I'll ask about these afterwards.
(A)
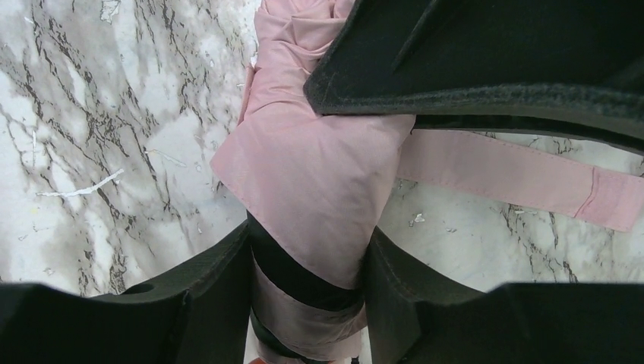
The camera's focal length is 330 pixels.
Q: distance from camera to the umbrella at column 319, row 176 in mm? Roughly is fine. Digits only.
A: 102
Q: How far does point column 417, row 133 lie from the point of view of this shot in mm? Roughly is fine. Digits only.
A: 162
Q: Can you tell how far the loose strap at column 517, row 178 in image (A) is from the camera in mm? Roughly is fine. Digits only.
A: 168
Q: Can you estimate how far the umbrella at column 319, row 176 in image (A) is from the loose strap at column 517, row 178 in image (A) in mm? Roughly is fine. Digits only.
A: 121
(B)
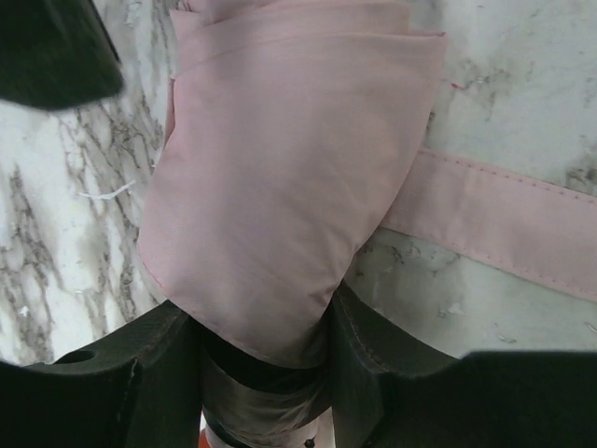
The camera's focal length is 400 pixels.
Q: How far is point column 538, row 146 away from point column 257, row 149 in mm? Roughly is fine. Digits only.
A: 86
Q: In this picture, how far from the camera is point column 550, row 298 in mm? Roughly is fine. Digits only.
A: 129
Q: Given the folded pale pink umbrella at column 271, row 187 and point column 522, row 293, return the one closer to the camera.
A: folded pale pink umbrella at column 271, row 187
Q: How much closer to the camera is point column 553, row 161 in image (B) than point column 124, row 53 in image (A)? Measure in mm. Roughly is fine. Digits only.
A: 28
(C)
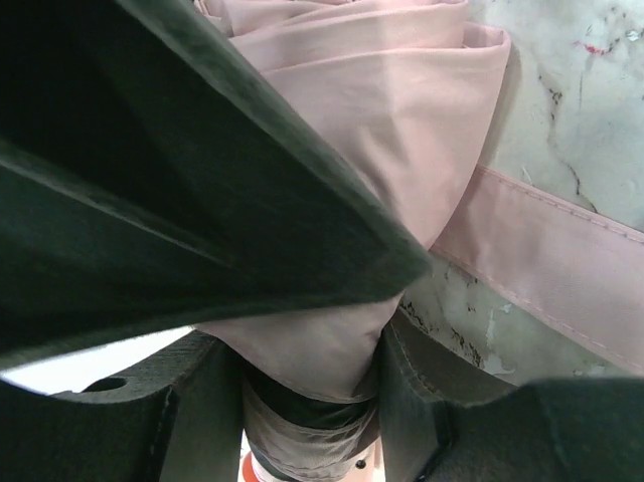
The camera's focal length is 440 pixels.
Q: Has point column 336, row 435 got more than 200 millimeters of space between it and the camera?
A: no
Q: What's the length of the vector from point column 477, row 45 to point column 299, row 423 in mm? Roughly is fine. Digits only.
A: 105
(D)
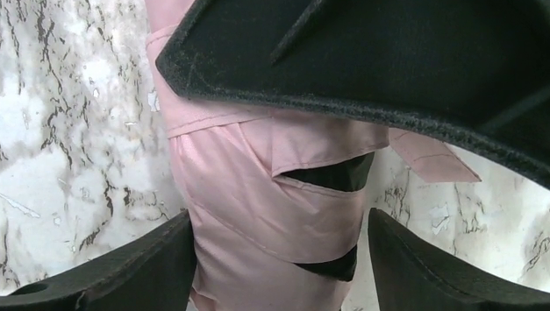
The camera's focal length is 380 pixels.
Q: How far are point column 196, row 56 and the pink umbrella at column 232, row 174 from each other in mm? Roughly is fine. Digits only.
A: 33
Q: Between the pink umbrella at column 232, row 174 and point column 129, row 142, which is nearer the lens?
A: pink umbrella at column 232, row 174
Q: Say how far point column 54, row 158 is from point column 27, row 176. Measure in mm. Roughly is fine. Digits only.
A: 11
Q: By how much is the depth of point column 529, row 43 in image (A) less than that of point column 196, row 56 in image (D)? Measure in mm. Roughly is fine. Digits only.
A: 39
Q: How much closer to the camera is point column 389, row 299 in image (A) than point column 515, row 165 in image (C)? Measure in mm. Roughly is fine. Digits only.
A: 27
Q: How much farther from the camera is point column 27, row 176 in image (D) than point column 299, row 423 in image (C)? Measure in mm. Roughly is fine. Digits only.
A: 29
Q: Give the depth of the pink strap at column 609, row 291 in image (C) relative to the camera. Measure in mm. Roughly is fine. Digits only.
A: 96
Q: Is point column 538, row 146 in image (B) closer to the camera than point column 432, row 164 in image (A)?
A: yes
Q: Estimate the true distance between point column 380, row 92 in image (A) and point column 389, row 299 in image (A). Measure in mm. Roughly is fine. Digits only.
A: 54
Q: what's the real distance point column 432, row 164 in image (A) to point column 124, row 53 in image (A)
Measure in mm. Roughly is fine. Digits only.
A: 154
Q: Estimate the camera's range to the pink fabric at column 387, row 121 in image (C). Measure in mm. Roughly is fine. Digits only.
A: 90
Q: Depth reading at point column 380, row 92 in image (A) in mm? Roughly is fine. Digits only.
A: 91
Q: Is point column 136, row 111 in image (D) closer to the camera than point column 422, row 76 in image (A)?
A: no
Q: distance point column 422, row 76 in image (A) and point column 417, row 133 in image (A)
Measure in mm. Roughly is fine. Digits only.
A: 84
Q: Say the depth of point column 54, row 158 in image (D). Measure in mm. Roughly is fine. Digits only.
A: 144
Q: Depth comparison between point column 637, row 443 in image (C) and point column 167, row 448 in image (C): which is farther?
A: point column 167, row 448 in image (C)
